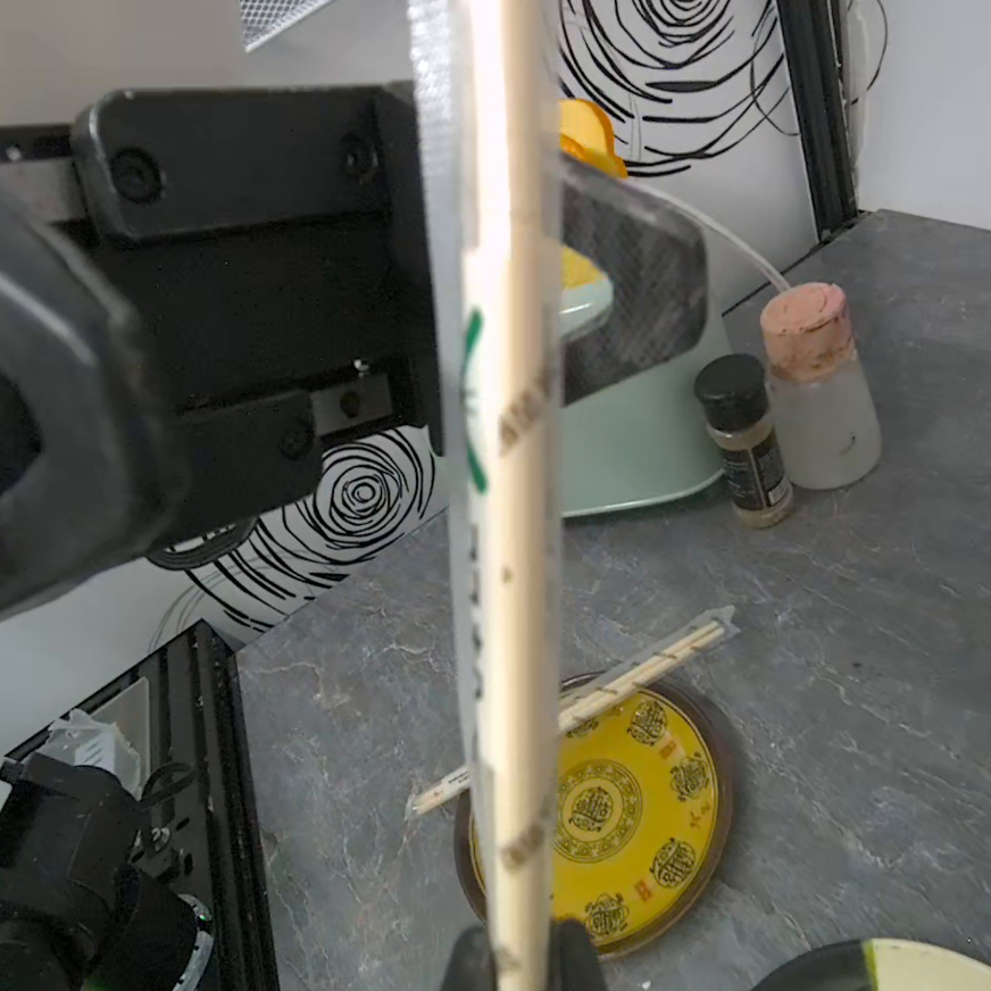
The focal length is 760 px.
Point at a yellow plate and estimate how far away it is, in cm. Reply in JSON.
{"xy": [642, 777], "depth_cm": 40.7}
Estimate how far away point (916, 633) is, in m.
0.40
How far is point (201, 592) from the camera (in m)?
0.69
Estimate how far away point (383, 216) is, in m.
0.14
